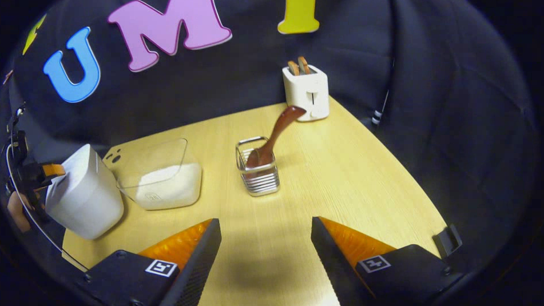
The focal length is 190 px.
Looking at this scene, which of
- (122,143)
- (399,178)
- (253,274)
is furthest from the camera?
(122,143)

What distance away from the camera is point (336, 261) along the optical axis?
0.087 metres

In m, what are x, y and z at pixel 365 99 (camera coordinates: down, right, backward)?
(-0.260, 0.413, -0.703)

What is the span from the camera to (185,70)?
1.646 ft

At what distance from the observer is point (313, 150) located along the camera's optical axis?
19.08 inches

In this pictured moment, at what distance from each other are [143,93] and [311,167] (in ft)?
2.054

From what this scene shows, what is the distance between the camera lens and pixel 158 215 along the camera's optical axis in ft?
1.228

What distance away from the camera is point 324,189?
0.380 metres

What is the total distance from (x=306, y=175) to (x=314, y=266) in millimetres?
232

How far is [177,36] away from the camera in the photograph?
1.260 feet

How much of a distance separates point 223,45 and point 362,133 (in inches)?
20.81

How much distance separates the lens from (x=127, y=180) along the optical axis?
377mm

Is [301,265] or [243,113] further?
[243,113]

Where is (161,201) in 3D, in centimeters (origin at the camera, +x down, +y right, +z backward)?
(13.3, -25.4, -36.1)

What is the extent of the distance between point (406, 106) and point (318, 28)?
456mm

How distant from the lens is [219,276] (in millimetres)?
251

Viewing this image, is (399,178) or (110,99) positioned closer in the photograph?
(399,178)

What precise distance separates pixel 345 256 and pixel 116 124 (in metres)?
0.885

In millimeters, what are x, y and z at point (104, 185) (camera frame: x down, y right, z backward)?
(100, -412, -307)

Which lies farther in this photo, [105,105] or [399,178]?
[105,105]

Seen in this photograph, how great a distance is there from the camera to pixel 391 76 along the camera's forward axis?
0.573 metres

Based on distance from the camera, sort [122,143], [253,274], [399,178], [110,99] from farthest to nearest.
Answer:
[122,143], [110,99], [399,178], [253,274]

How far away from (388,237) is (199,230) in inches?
12.73
